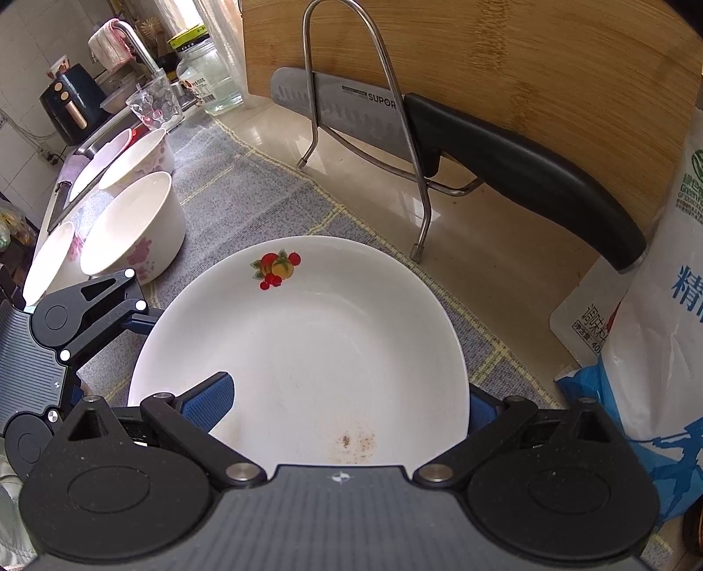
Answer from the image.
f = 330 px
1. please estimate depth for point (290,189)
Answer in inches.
It's about 10.5 in away.
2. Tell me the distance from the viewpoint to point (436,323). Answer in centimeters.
It's roughly 12.9 cm from the lens.
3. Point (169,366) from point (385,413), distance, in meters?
My estimate is 0.113 m.
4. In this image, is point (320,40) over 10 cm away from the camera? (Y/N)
Y
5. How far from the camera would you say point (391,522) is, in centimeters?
Close to 4.4 cm.
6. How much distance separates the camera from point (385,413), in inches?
Roughly 5.4 in from the viewpoint.
